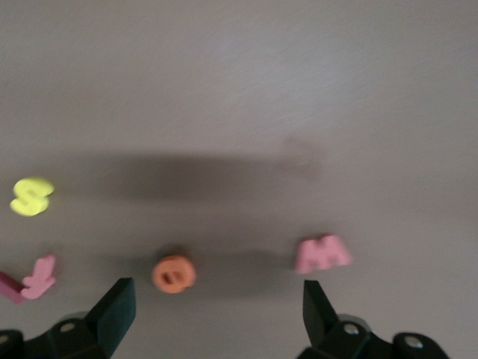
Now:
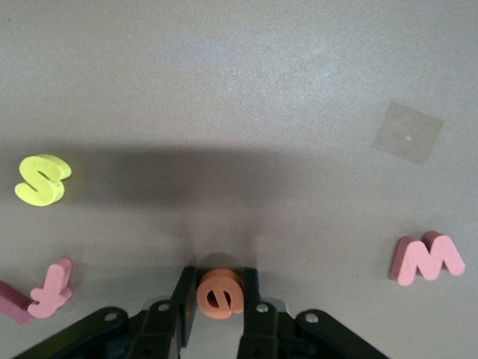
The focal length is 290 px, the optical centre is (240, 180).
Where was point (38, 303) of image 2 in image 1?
[29, 288]
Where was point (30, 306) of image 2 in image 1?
[23, 290]
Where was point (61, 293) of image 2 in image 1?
[47, 280]
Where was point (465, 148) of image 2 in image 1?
[345, 170]
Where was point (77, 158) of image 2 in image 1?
[57, 179]
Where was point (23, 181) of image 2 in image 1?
[16, 198]
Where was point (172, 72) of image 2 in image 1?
[125, 117]
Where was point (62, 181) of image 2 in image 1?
[46, 196]
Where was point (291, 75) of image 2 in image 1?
[212, 118]
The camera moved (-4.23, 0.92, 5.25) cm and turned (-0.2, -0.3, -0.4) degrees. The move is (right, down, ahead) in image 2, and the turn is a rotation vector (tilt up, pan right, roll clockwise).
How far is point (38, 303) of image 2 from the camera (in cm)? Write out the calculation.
Match in image 1: (29, 288)
Lens distortion: small
Corrected for the turn = (29, 288) rotated by (0.2, 0.3, 0.4) degrees = (31, 285)
Shift in y = 285 - 303 = -18 px
Pixels from centre = 285 - 180 = 105 px
Depth = (focal length * move down - pixels from centre * move ahead) / shift = (290 * 0.92 - 105 * 5.25) / (-18) = (266.8 - 551.25) / (-18) = -284.45 / (-18) = 15.8 cm
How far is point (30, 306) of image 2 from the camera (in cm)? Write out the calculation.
Match in image 1: (23, 290)
Lens distortion: small
Corrected for the turn = (23, 290) rotated by (0.2, 0.3, 0.4) degrees = (25, 287)
Shift in y = 287 - 306 = -19 px
Pixels from centre = 287 - 180 = 107 px
Depth = (focal length * move down - pixels from centre * move ahead) / shift = (290 * 0.92 - 107 * 5.25) / (-19) = (266.8 - 561.75) / (-19) = -294.95 / (-19) = 15.5 cm
